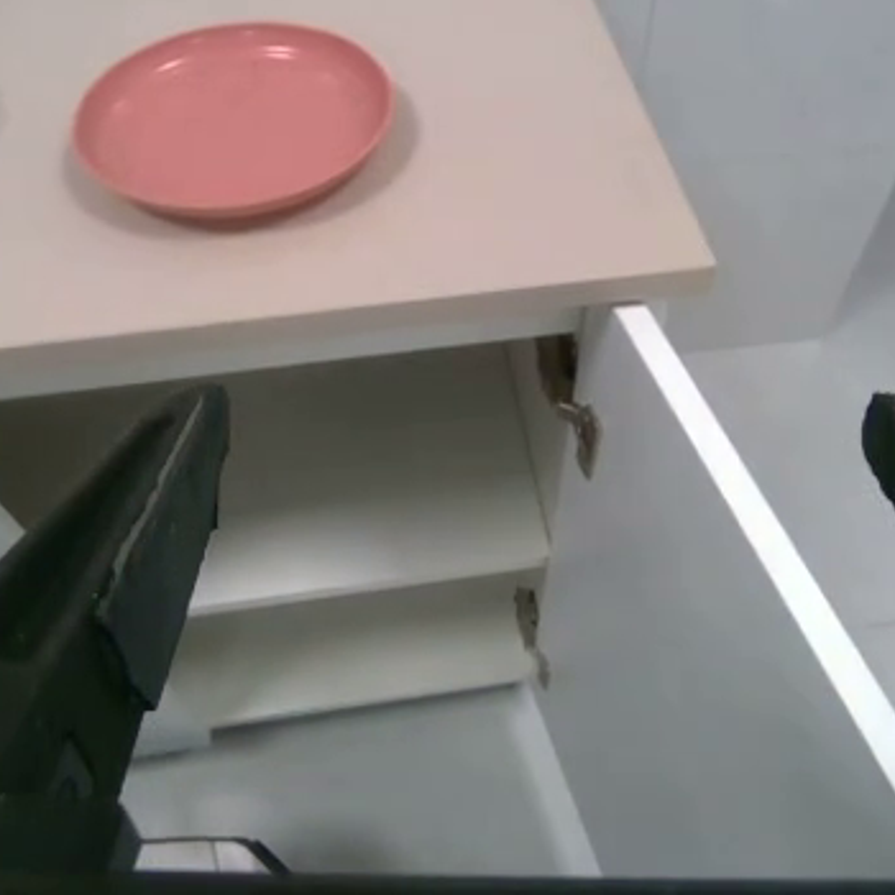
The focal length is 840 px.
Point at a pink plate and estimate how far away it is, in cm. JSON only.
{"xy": [228, 124], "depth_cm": 48.9}
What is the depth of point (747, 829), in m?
0.45
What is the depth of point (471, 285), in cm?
42.6
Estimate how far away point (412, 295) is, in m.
0.42
